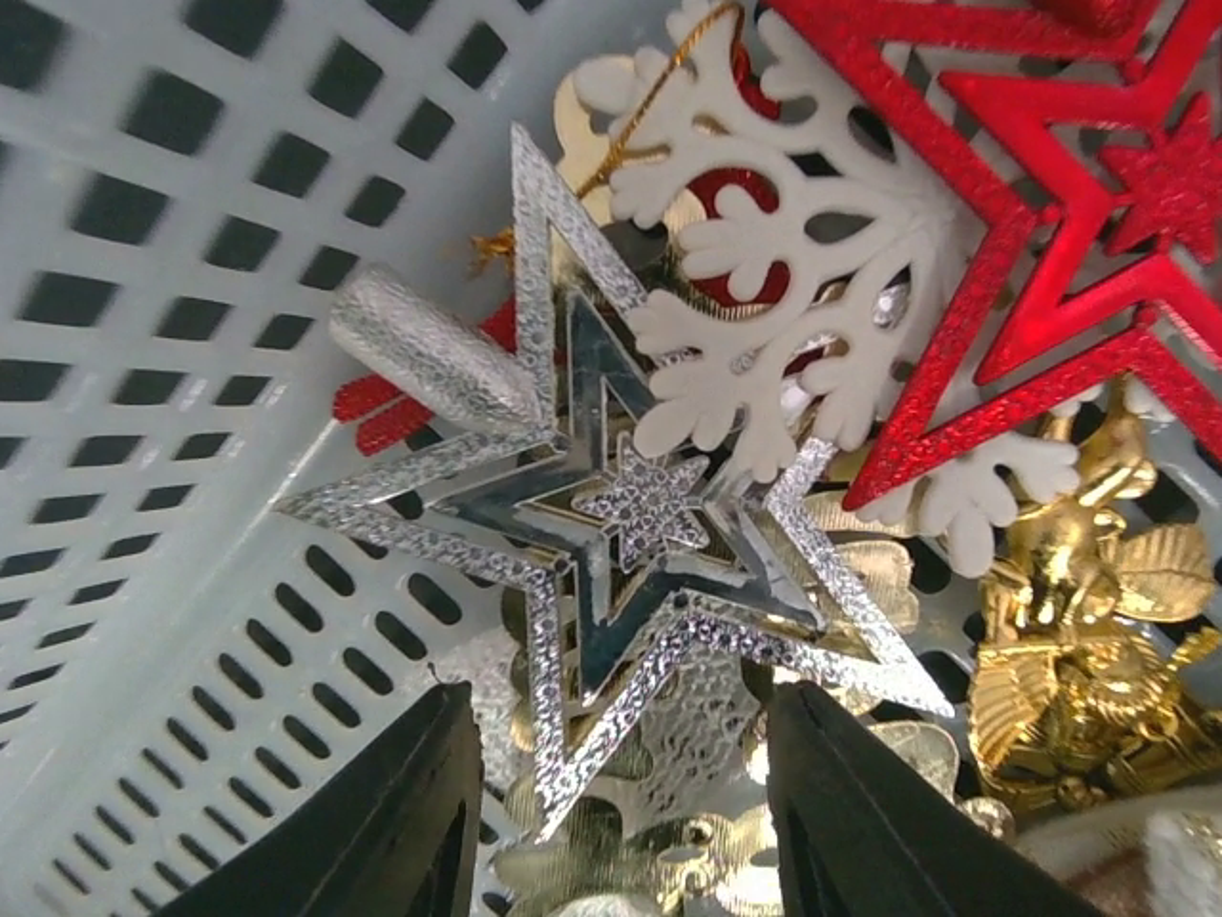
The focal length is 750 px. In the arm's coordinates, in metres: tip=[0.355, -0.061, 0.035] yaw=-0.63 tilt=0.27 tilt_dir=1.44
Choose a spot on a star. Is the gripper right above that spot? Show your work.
Star: pixel (646, 501)
Spot straight below the gripper: (628, 704)
Gap right in the image ≈ 0.001 m
Gap up in the image ≈ 0.027 m
Image right, in the arm's axes = (cos(yaw), sin(yaw)) = (cos(-0.63), sin(-0.63)) = (0.808, -0.589)
Image up, in the arm's axes = (-sin(yaw), cos(yaw)) = (0.589, 0.808)
Move = gap right × image right + gap up × image up = 0.001 × (0.808, -0.589) + 0.027 × (0.589, 0.808) = (0.017, 0.021) m
Goal = tip + move = (0.355, -0.061) + (0.017, 0.021) = (0.372, -0.040) m
Distance to move = √(0.017² + 0.021²) = 0.027 m
Lined up (within 0.02 m)? 0.027 ≥ 0.02, so no
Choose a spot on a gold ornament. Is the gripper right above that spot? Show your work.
Gold ornament: pixel (1083, 721)
Spot straight below the gripper: (628, 704)
Gap right in the image ≈ 0.060 m
Gap up in the image ≈ -0.003 m
Image right, in the arm's axes = (cos(yaw), sin(yaw)) = (cos(-0.63), sin(-0.63)) = (0.808, -0.589)
Image up, in the arm's axes = (-sin(yaw), cos(yaw)) = (0.589, 0.808)
Move = gap right × image right + gap up × image up = 0.060 × (0.808, -0.589) + (-0.003) × (0.589, 0.808) = (0.047, -0.038) m
Goal = tip + move = (0.355, -0.061) + (0.047, -0.038) = (0.402, -0.099) m
Distance to move = √(0.047² + (-0.038)²) = 0.060 m
Lined up (within 0.02 m)? 0.060 ≥ 0.02, so no
